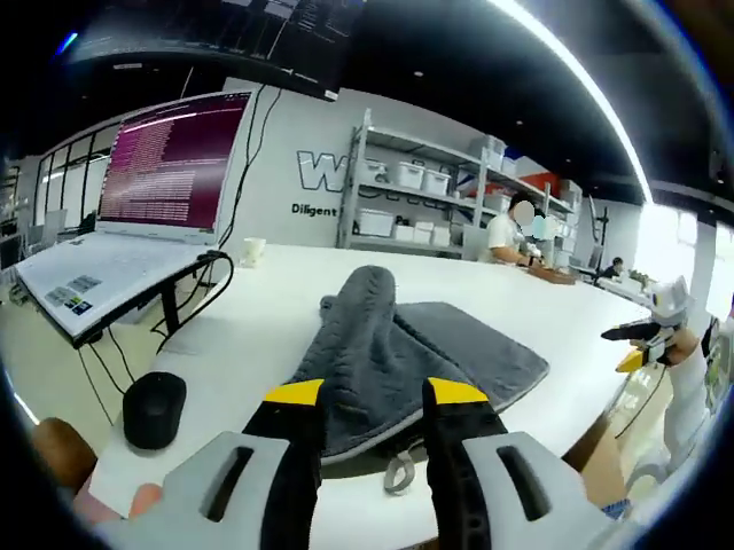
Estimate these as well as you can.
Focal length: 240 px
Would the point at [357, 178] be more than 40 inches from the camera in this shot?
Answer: Yes.
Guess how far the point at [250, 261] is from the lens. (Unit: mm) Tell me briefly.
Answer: From where the picture was taken, the point at [250, 261] is about 665 millimetres away.
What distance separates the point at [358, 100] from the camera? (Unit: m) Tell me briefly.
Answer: Along the camera's viewing axis, the point at [358, 100] is 2.499 metres out.
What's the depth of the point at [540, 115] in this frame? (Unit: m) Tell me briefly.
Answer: The point at [540, 115] lies at roughly 2.109 metres from the camera.
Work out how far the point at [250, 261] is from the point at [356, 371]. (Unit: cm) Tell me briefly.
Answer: The point at [250, 261] and the point at [356, 371] are 56.7 centimetres apart.
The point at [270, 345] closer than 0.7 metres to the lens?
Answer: Yes.
